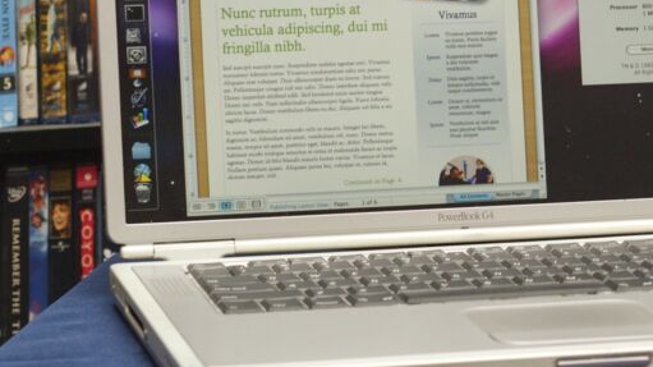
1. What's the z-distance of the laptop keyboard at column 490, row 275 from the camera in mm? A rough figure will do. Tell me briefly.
About 851 millimeters from the camera.
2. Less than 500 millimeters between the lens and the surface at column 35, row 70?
no
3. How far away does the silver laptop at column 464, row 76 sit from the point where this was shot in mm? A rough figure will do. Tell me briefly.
931 millimeters from the camera.
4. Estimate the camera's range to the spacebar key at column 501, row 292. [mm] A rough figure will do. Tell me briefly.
Looks like 830 millimeters.
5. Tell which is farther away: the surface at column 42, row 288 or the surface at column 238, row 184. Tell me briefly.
That would be the surface at column 42, row 288.
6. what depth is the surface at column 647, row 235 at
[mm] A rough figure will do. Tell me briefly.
Its depth is about 930 millimeters.
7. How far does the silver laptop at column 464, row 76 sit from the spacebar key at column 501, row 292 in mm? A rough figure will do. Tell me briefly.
I get 134 millimeters.
